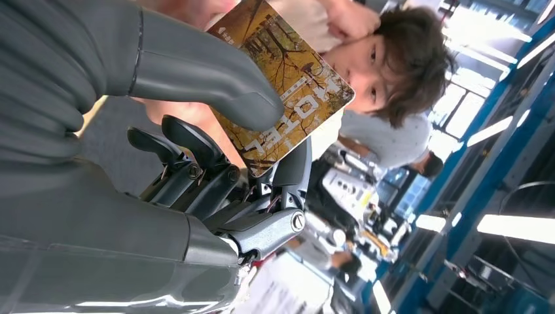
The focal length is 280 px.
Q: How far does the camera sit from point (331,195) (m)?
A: 1.916
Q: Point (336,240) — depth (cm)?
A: 181.3
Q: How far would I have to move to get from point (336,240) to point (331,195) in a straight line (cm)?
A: 29.7
